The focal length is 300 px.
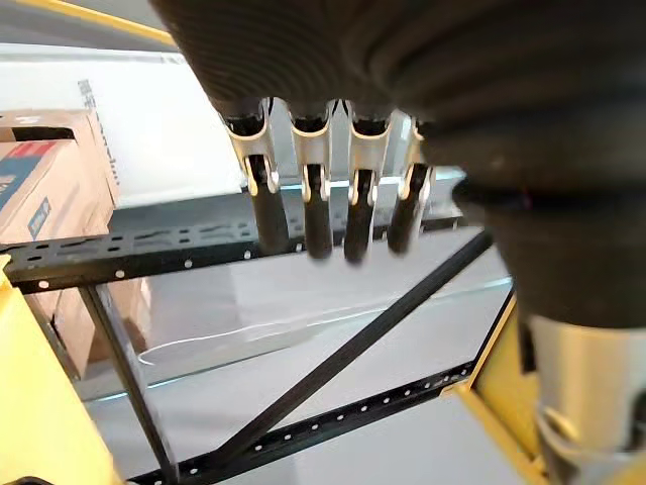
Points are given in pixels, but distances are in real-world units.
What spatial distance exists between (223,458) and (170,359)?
55.4cm

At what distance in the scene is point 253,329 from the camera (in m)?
1.131

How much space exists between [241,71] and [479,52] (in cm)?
4.6

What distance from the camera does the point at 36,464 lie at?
226 mm

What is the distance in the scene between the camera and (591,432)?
6.8 centimetres

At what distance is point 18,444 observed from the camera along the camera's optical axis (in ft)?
0.687

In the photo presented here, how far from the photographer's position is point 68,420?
0.290 metres

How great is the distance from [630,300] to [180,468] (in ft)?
2.231

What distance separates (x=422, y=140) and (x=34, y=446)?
0.346 metres

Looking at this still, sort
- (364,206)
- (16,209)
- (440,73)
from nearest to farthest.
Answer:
(440,73) < (364,206) < (16,209)

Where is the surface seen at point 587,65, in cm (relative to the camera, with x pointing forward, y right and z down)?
(4.3, 3.6, -2.6)

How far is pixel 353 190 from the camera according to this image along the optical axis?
0.133m

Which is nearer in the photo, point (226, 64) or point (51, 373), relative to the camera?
point (226, 64)

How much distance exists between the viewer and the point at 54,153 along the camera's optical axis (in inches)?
24.14

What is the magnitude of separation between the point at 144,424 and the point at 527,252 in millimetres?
529

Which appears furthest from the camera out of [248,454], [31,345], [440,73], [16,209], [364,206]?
[248,454]

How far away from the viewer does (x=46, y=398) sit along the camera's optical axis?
0.259 meters

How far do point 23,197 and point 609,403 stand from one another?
0.696 meters

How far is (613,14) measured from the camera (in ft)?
0.130

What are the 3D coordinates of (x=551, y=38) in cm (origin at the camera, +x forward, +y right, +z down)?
(4.3, 3.1, -3.0)

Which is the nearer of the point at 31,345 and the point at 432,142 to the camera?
the point at 432,142

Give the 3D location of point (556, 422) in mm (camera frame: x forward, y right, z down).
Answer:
(71, 52, 41)

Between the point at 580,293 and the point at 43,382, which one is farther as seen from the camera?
the point at 43,382
